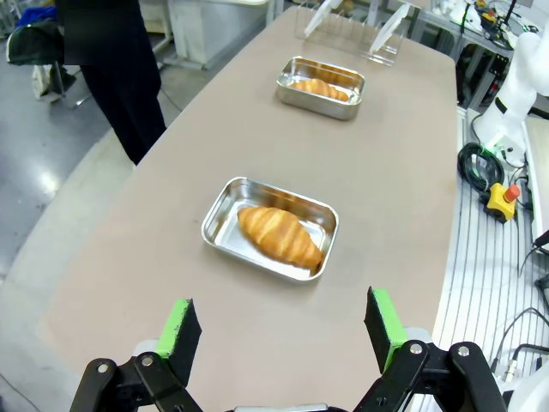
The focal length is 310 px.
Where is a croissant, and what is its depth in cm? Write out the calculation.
Pixel: (273, 229)
Opposite edges: (255, 207), (306, 268)
Span in pixels = sqrt((306 - 255)^2 + (268 - 207)^2) = 80 px
Physical span ≈ 12.3 cm
Distance = focal length * physical span / span in pixels = 310 * 12.3 / 80 = 47.7 cm
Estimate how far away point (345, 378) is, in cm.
39.1
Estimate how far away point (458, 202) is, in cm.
72.2
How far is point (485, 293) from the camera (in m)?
0.598
